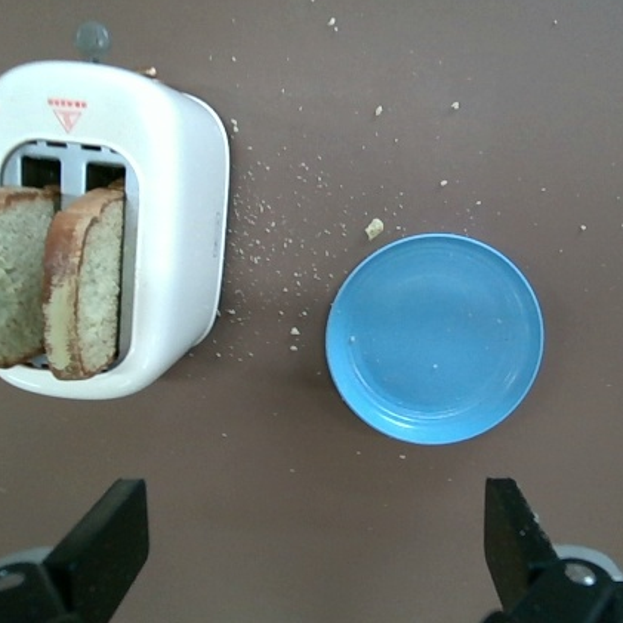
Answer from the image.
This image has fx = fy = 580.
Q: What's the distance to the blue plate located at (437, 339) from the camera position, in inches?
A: About 21.2 inches.
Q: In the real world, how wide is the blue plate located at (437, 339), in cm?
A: I'd put it at 19.8 centimeters.
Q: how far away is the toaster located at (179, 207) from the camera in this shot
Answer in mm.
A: It's 377 millimeters away.
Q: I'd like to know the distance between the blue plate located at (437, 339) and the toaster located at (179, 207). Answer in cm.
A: Approximately 27.2 centimeters.
